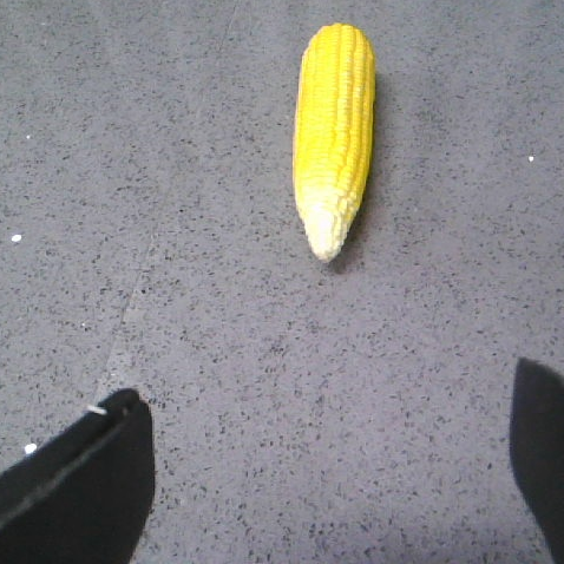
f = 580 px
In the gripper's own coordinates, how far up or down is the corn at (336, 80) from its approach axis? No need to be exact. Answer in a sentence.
The gripper's vertical error to the corn at (336, 80), expressed in its own frame, is 5 centimetres up.

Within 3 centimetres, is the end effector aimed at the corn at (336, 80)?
no

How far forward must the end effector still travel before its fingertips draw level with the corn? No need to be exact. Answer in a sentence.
Along the gripper's pointing direction, the corn lies ahead of the fingertips by 27 centimetres.

